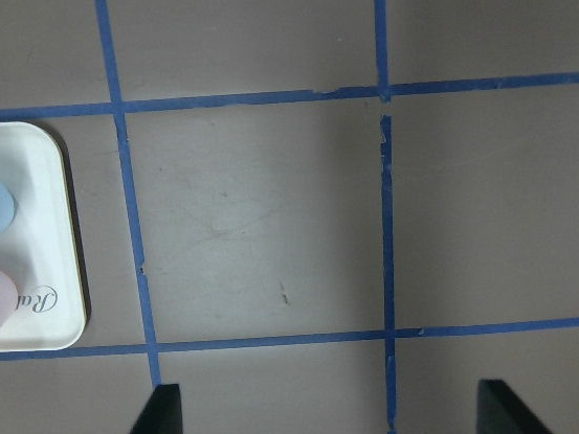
(1) Give an estimate of the distance between pixel (311, 144) and pixel (448, 130). Give it in centimeters.
Solution: 12.5 cm.
(2) distance from camera to pixel (530, 71)? Give it in centimeters.
Solution: 43.1 cm.
(3) distance from camera to pixel (448, 130)? Give it in centimeters.
Solution: 44.2 cm.
